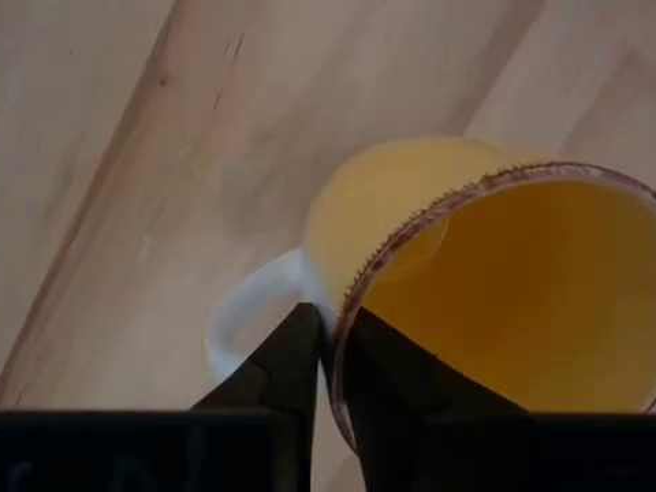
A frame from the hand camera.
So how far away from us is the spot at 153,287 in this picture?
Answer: 207 millimetres
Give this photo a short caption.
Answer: A black gripper closes around the rim of a yellow mug above a pale wooden surface.
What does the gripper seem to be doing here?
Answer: Gripping a cup by its rim
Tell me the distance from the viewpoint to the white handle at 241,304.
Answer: 204 millimetres
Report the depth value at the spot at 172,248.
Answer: 203 millimetres
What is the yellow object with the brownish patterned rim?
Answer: It is a cup or mug.
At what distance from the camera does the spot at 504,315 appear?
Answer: 154 millimetres
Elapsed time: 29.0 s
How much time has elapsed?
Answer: The elapsed time is 29.0 s.
